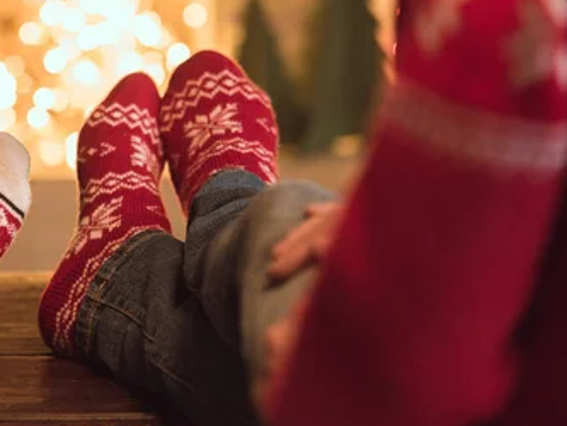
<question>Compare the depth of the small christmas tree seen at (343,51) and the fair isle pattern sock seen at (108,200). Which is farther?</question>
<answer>Farther: the small christmas tree</answer>
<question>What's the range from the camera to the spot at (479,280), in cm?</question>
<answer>It's about 82.0 centimeters away.</answer>
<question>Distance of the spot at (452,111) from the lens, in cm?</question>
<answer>The spot at (452,111) sits about 81.3 centimeters away.</answer>
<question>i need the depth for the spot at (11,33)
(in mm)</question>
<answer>Roughly 2383 millimeters.</answer>
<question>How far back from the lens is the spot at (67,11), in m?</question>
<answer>Close to 2.362 meters.</answer>
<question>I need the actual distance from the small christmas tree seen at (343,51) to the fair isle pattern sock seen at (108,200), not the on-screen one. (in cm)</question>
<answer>The distance is about 98.5 centimeters.</answer>
